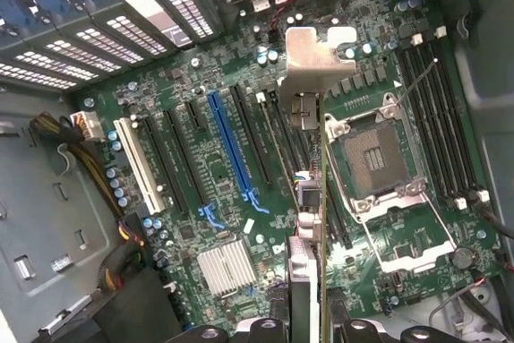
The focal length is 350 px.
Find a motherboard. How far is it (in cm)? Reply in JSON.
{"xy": [206, 157], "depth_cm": 31.3}
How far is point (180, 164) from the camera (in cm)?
31.4
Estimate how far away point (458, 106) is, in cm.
30.8
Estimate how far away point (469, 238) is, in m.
0.326
